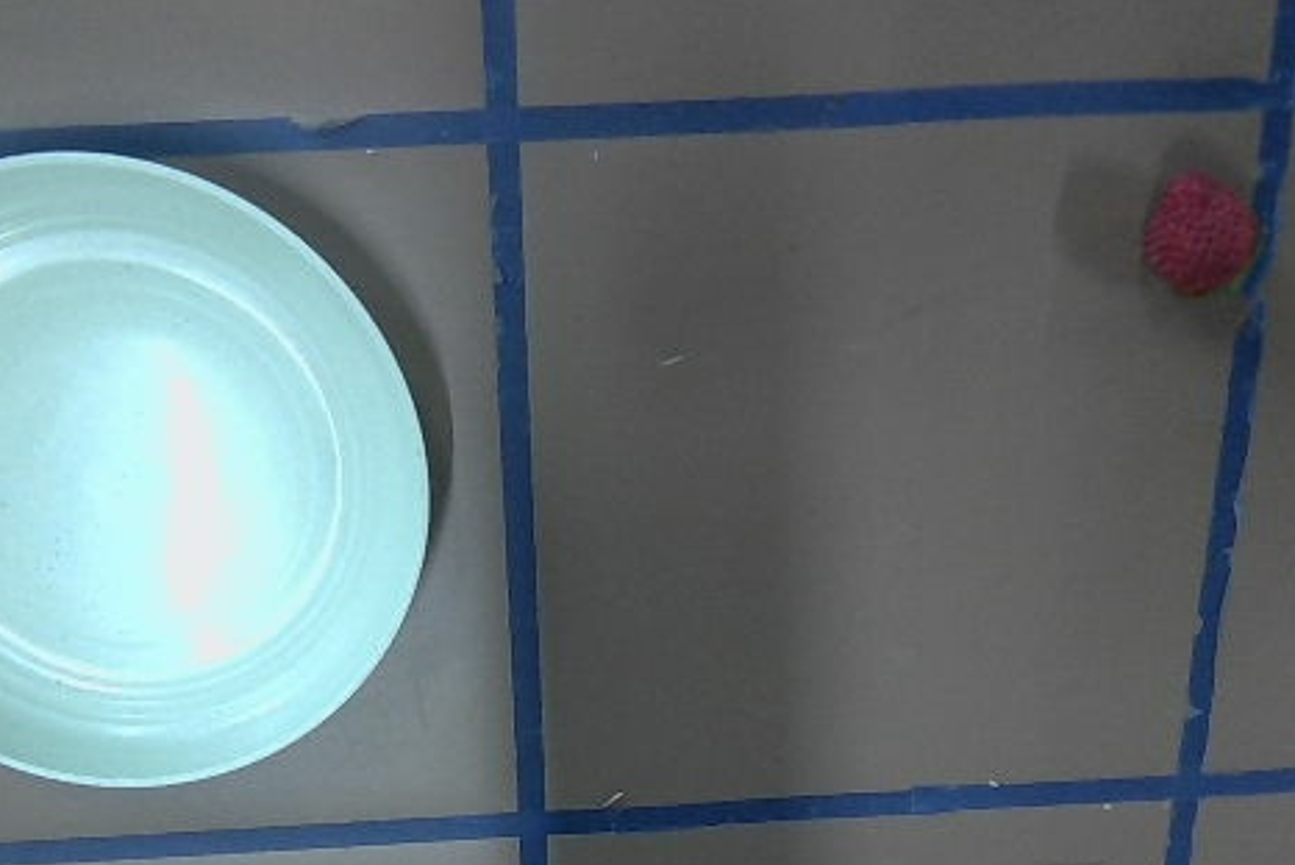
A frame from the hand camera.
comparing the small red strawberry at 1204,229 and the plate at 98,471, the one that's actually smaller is the small red strawberry.
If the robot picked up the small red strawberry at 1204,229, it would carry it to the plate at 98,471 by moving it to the left in the frame.
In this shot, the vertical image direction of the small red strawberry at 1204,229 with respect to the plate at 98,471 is up.
